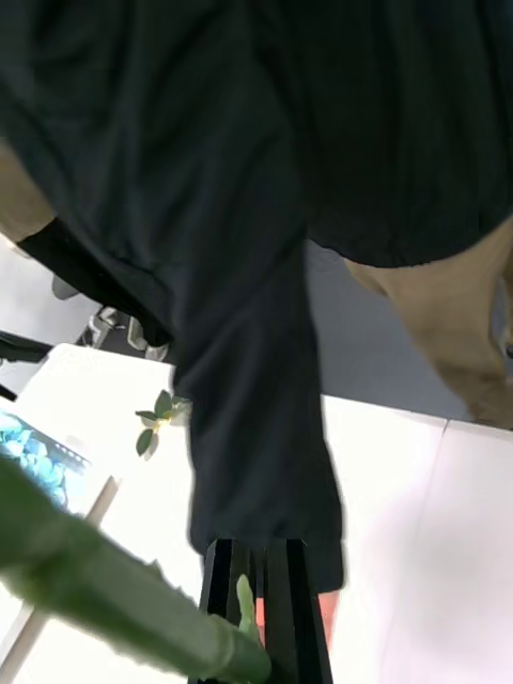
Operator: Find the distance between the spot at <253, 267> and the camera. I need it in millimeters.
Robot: 256 mm
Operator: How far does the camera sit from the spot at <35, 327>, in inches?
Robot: 87.1 in
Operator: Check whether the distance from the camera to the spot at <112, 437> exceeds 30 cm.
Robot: Yes
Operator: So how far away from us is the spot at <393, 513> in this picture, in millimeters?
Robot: 417 mm
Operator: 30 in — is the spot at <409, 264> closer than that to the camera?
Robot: Yes
